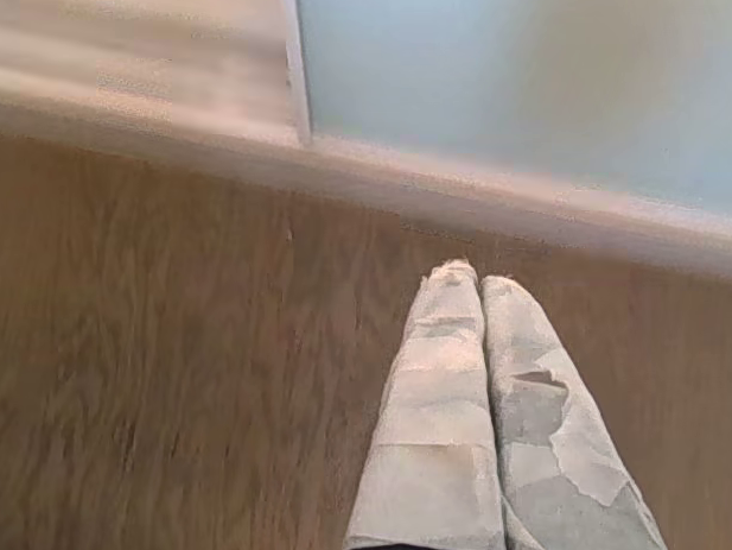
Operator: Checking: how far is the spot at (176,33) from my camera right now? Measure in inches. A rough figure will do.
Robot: 29 inches
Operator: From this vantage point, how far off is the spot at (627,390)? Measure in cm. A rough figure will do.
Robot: 71 centimeters
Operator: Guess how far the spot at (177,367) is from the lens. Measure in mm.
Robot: 699 millimeters
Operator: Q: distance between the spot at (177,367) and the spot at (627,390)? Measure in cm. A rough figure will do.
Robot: 42 centimeters
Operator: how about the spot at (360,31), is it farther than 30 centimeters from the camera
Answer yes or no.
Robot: yes
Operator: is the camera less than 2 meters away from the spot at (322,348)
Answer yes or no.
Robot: yes
